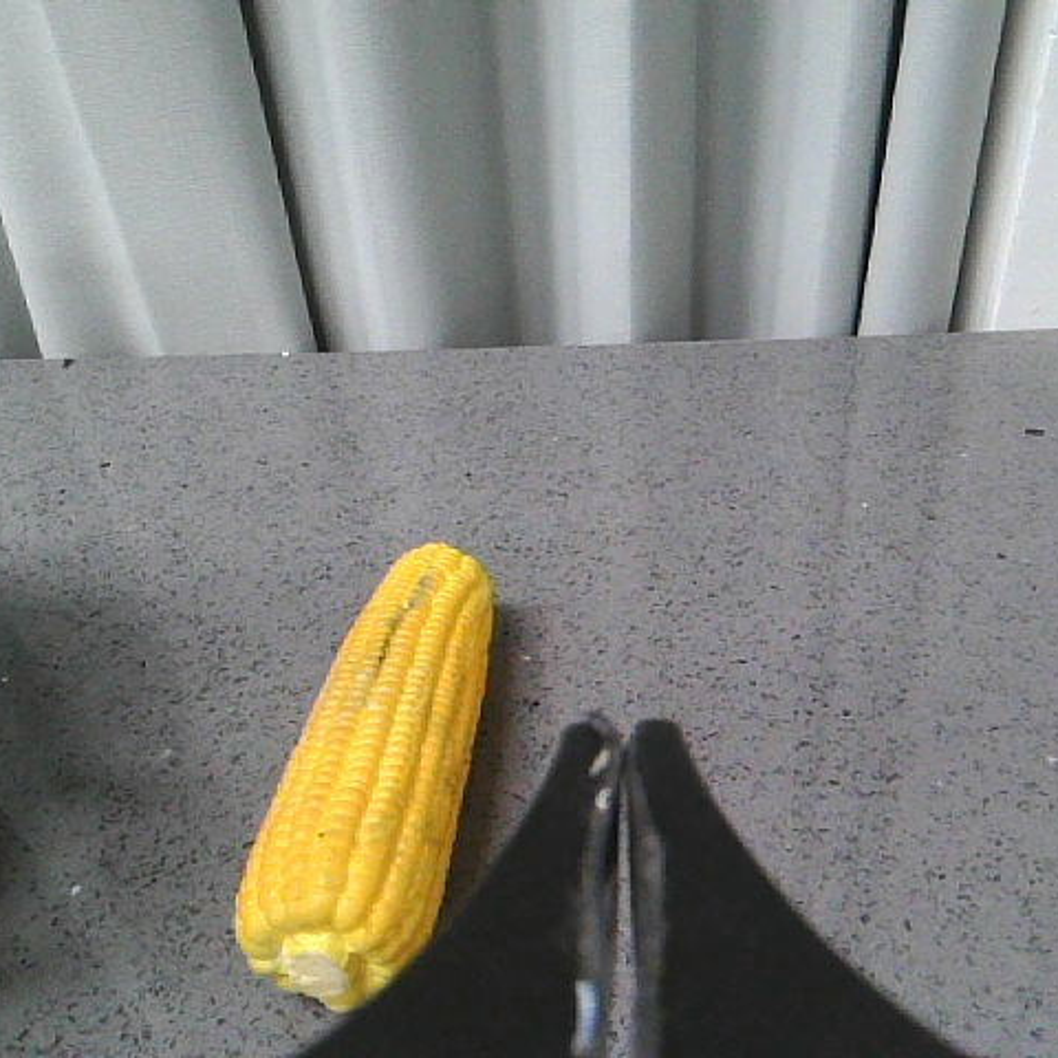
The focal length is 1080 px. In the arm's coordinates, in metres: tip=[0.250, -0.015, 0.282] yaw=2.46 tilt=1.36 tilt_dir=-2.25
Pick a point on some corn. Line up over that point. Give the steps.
Corn: pixel (351, 858)
Spot straight below the gripper: below the picture
Gap right in the picture ≈ -0.070 m
Gap up in the picture ≈ 0.095 m
Picture right, in the arm's axes = (cos(yaw), sin(yaw)) = (cos(2.46), sin(2.46)) = (-0.777, 0.630)
Picture up, in the arm's axes = (-sin(yaw), cos(yaw)) = (-0.630, -0.777)
Move = gap right × picture right + gap up × picture up = -0.070 × (-0.777, 0.630) + 0.095 × (-0.630, -0.777) = (-0.005, -0.118) m
Goal = tip + move = (0.250, -0.015) + (-0.005, -0.118) = (0.245, -0.133) m
Length of the move = √((-0.005)² + (-0.118)²) = 0.118 m
Lined up already (within 0.02 m)? 0.118 ≥ 0.02, so no
